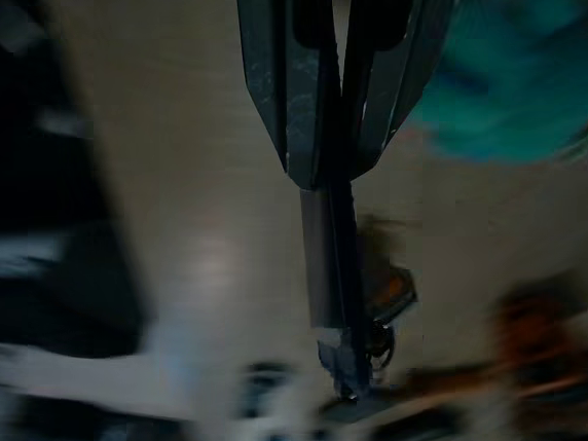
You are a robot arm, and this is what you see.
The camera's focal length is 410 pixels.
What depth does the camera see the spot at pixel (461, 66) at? Somewhere near 160 mm.
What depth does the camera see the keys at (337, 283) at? Somewhere near 84 mm.
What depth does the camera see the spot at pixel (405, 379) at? Somewhere near 566 mm.
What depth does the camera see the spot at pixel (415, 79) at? Somewhere near 72 mm.
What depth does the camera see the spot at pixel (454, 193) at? Somewhere near 270 mm.
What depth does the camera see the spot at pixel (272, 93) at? Somewhere near 75 mm.
